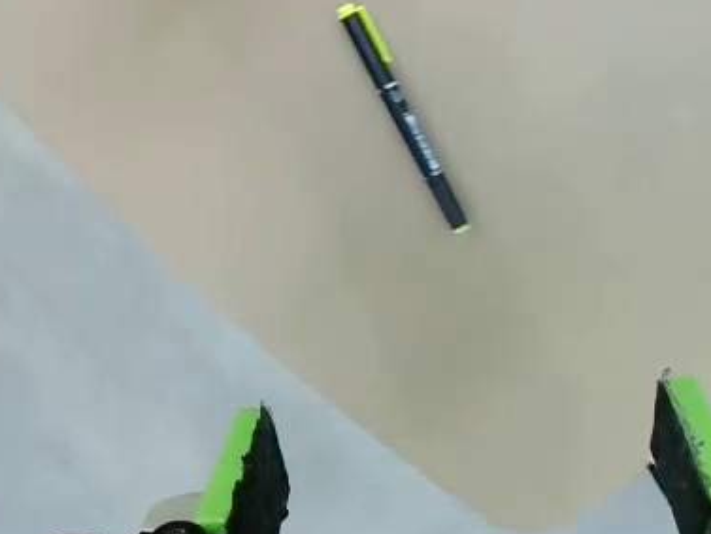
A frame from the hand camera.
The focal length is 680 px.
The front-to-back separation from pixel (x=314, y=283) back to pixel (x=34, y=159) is 103.7 cm.
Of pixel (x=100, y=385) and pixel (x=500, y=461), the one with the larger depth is pixel (x=100, y=385).
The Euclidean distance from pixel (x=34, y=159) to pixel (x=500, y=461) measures 136.4 cm.
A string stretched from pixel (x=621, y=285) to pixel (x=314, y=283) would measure 17.9 cm.
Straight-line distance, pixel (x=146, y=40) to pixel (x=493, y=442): 32.3 cm.
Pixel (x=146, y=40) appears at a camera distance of 37.3 cm.
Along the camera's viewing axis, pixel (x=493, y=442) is 41.4 cm out.
